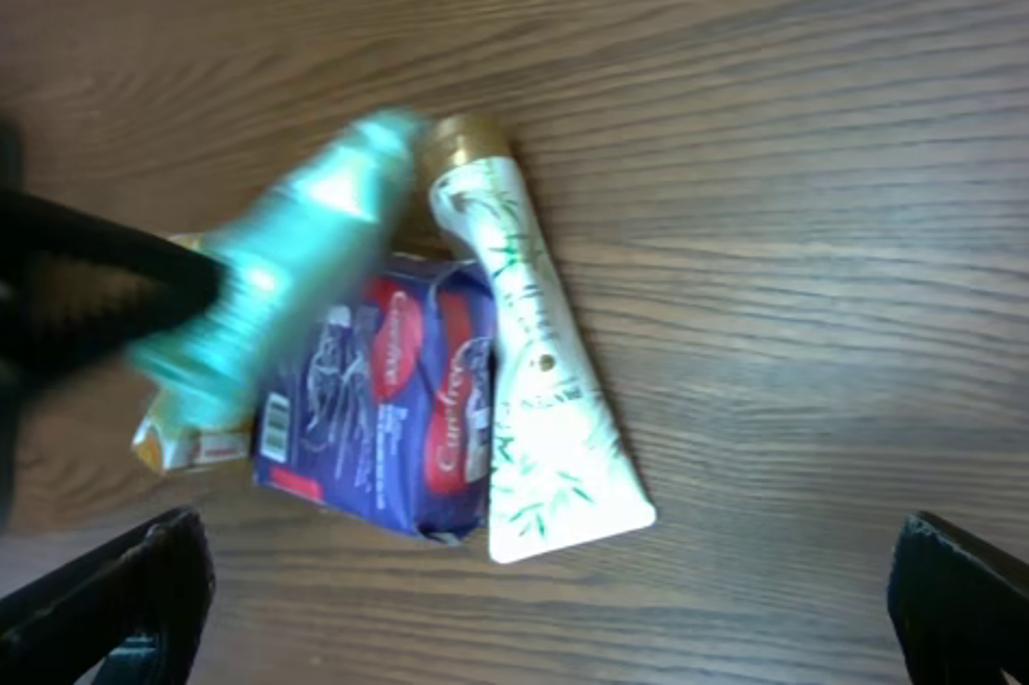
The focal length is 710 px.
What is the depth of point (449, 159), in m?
0.341
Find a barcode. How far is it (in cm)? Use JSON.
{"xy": [279, 409], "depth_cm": 35.3}
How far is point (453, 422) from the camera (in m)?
0.321
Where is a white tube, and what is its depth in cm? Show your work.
Pixel: (568, 501)
Edges: (464, 116), (575, 544)
Span in the image = sqrt((575 - 464)^2 + (544 - 116)^2) = 442 px
True span: about 20.9 cm
Distance = focal length * true span / span in the image = 710 * 20.9 / 442 = 33.6 cm
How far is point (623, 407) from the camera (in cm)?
34.3
